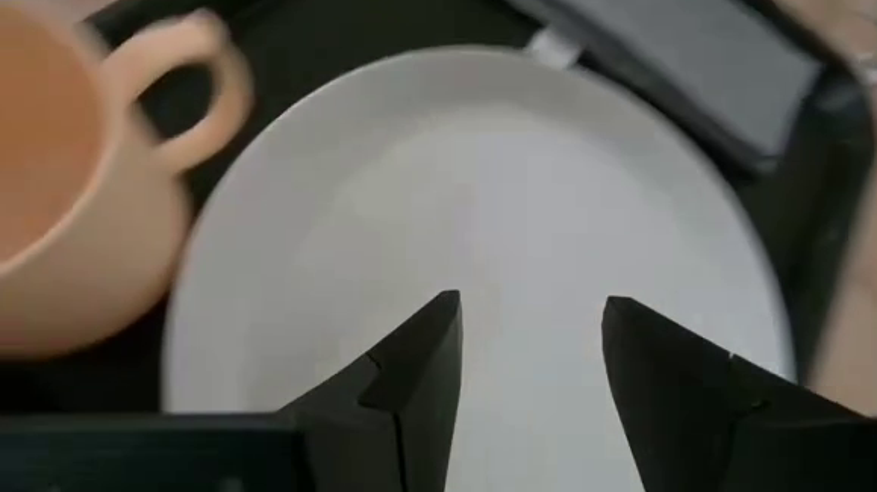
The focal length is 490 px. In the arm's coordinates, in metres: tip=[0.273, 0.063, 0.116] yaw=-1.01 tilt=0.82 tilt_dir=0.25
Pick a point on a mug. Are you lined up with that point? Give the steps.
Mug: pixel (61, 177)
Going straight down, the gripper lands at: (433, 377)
Gap right in the image: about -0.151 m
Gap up in the image: about 0.069 m
Image right, in the arm's axes = (cos(yaw), sin(yaw)) = (cos(-1.01), sin(-1.01)) = (0.532, -0.847)
Image up, in the arm's axes = (-sin(yaw), cos(yaw)) = (0.847, 0.532)
Move = gap right * image right + gap up * image up = -0.151 * (0.532, -0.847) + 0.069 * (0.847, 0.532) = (-0.022, 0.165) m
New position = tip + move = (0.273, 0.063) + (-0.022, 0.165) = (0.251, 0.228) m
Length of the move = sqrt((-0.022)^2 + 0.165^2) = 0.166 m
Lined up (within 0.02 m)? 0.166 >= 0.02, so no
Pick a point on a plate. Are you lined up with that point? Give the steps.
Plate: pixel (500, 177)
Going straight down, the gripper lands at: (433, 377)
Gap right in the image: about 0.031 m
Gap up in the image: about 0.100 m
Image right, in the arm's axes = (cos(yaw), sin(yaw)) = (cos(-1.01), sin(-1.01)) = (0.532, -0.847)
Image up, in the arm's axes = (-sin(yaw), cos(yaw)) = (0.847, 0.532)
Move = gap right * image right + gap up * image up = 0.031 * (0.532, -0.847) + 0.100 * (0.847, 0.532) = (0.101, 0.027) m
New position = tip + move = (0.273, 0.063) + (0.101, 0.027) = (0.374, 0.090) m
Length of the move = sqrt(0.101^2 + 0.027^2) = 0.105 m
Lined up (within 0.02 m)? 0.105 >= 0.02, so no
